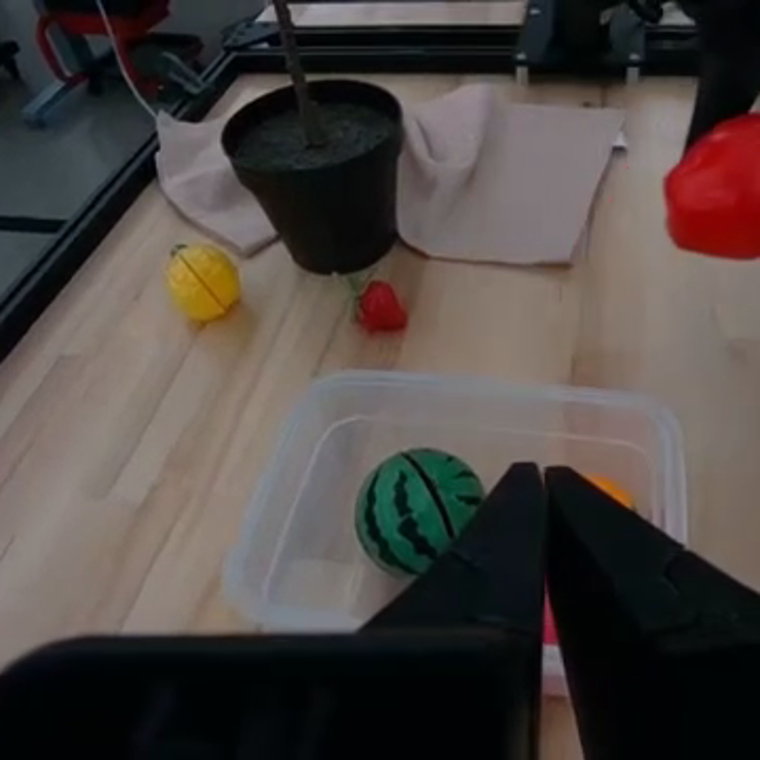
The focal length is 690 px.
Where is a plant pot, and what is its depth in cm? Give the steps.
Location: (330, 201)
Edges: (239, 177), (395, 177)
Size in pixels = 395 - 239 = 156 px
True size ≈ 10.0 cm
Depth = focal length * true size / size in pixels = 690 * 10.0 / 156 = 44.2 cm
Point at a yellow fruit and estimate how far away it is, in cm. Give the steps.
Location: (203, 286)
Edges: (203, 245), (203, 321)
Size in pixels = 321 - 245 = 76 px
True size ≈ 5.2 cm
Depth = focal length * true size / size in pixels = 690 * 5.2 / 76 = 47.2 cm
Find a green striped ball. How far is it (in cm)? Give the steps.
Location: (419, 499)
Edges: (368, 555), (456, 458)
Size in pixels = sqrt((456 - 368)^2 + (555 - 458)^2) = 131 px
True size ≈ 6.0 cm
Depth = focal length * true size / size in pixels = 690 * 6.0 / 131 = 31.6 cm
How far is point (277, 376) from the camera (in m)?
0.440
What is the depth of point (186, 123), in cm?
62.9
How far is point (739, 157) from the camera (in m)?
0.271
